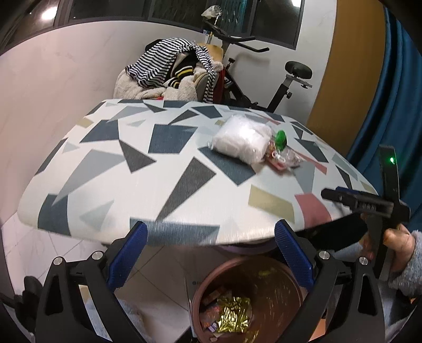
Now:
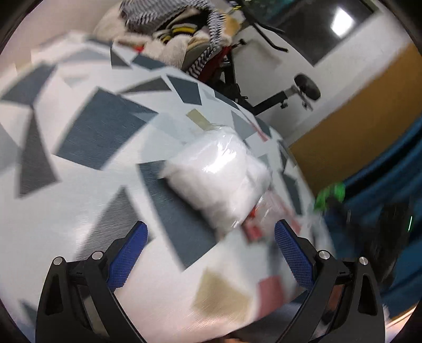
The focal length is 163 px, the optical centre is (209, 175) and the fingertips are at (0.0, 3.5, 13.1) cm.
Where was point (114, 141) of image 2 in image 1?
[179, 142]
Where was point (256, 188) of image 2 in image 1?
[262, 134]
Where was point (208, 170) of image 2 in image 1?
[232, 133]
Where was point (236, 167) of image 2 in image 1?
[247, 127]
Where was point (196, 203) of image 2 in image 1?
[234, 152]
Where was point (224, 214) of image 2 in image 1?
[249, 150]
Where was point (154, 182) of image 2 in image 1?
[209, 153]
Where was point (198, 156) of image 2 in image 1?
[226, 130]
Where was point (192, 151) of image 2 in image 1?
[222, 130]
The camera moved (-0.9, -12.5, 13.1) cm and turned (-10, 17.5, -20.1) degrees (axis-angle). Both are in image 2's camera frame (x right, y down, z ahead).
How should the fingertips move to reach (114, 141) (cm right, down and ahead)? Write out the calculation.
In image 1: (179, 142)
Lens distortion: large, but it has little effect on this depth
Corrected for the turn = (179, 142) rotated by (10, -17.5, 20.1) degrees = (142, 87)
Disparity in y = 87 - 141 = -54 px
Pixels from centre = 87 - 175 = -88 px
Depth = (focal length * move down - pixels from centre * move ahead) / disparity = (163 * (-12.5) - (-88) * 13.1) / (-54) = (-2037.5 - (-1152.8)) / (-54) = -884.7 / (-54) = 16.4 cm
Right of the camera: about -11.2 cm
Down from the camera: about -4.0 cm
From the fingertips = (right, down, depth) - fingertips = (-11.2, -4.0, 16.4) - (0.0, 3.5, 13.1) = (-11.2, -7.5, 3.3) cm
Between the fingers? no
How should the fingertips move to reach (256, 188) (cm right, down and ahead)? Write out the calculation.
In image 1: (262, 134)
Lens distortion: small
Corrected for the turn = (262, 134) rotated by (10, -17.5, 20.1) degrees = (228, 119)
Disparity in y = 119 - 188 = -69 px
Pixels from centre = 119 - 175 = -56 px
Depth = (focal length * move down - pixels from centre * move ahead) / disparity = (163 * (-12.5) - (-56) * 13.1) / (-69) = (-2037.5 - (-733.6)) / (-69) = -1303.9 / (-69) = 18.9 cm
Right of the camera: about 5.7 cm
Down from the camera: about 1.6 cm
From the fingertips = (right, down, depth) - fingertips = (5.7, 1.6, 18.9) - (0.0, 3.5, 13.1) = (5.7, -1.9, 5.8) cm
Between the fingers? no
